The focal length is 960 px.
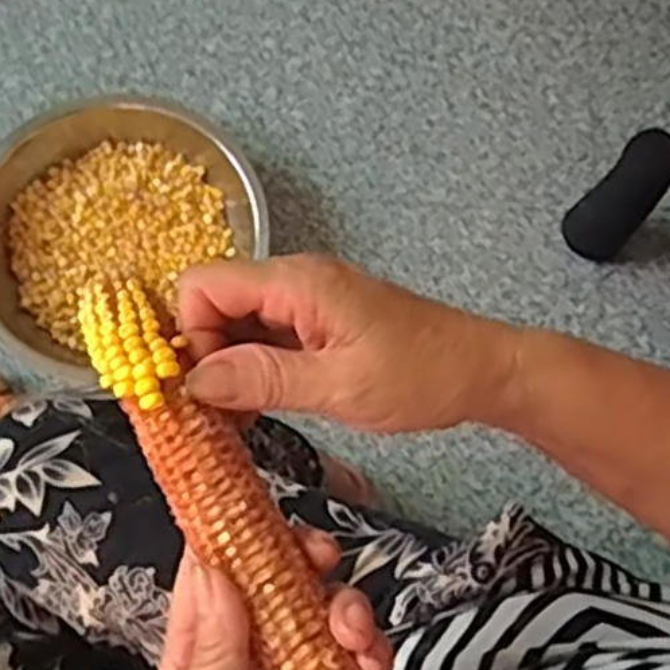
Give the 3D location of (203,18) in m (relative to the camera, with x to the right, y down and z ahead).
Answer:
(-0.145, -0.350, 1.033)

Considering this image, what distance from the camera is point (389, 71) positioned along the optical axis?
1035mm

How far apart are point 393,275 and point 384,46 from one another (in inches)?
10.61

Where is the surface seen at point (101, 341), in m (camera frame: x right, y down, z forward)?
(-0.080, 0.002, 0.327)

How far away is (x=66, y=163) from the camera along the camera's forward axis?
3.096ft

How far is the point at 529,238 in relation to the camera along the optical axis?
0.995 meters

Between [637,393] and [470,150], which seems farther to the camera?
[470,150]

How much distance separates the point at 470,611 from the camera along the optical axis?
435 mm

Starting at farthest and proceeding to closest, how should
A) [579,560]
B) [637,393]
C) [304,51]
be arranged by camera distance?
[304,51] → [579,560] → [637,393]

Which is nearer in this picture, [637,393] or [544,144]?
[637,393]

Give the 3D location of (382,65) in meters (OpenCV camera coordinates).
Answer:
(0.052, -0.296, 1.036)

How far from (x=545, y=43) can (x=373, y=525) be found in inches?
29.52

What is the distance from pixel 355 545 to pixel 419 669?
0.075 meters

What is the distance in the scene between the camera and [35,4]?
1017mm

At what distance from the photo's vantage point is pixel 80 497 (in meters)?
0.465

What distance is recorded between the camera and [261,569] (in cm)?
31.4

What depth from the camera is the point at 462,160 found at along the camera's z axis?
101.3cm

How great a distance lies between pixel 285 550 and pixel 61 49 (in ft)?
2.722

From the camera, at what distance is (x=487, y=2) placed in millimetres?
1077

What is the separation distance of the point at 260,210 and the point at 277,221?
71mm

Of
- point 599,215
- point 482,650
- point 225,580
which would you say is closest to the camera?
point 225,580

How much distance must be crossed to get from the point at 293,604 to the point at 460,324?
4.29 inches

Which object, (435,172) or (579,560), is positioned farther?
(435,172)
